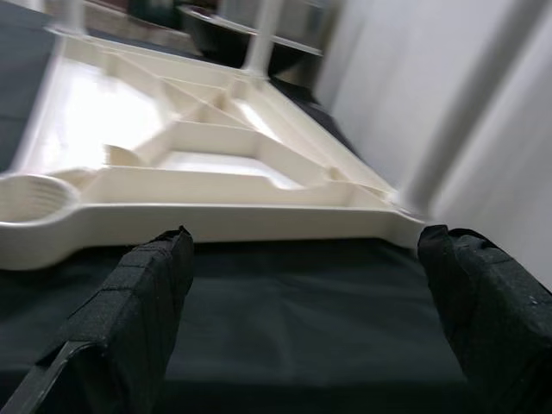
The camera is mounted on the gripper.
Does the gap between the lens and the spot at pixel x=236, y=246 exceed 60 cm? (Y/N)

N

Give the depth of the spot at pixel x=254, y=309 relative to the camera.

23.0 cm

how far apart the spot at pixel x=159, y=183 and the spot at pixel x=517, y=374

24.7 cm

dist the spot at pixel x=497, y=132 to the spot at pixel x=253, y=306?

29.1 cm

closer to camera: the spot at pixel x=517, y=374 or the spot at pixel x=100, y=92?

the spot at pixel x=517, y=374

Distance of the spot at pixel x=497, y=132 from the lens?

34.2 cm

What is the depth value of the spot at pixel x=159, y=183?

26.8 cm

